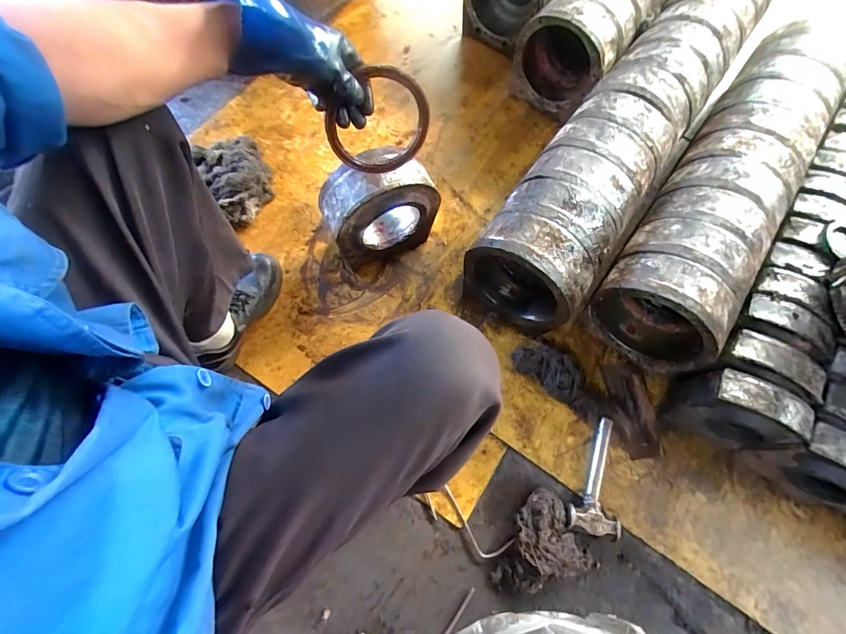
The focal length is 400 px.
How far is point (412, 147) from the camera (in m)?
0.56
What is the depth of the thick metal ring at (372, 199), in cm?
80.7
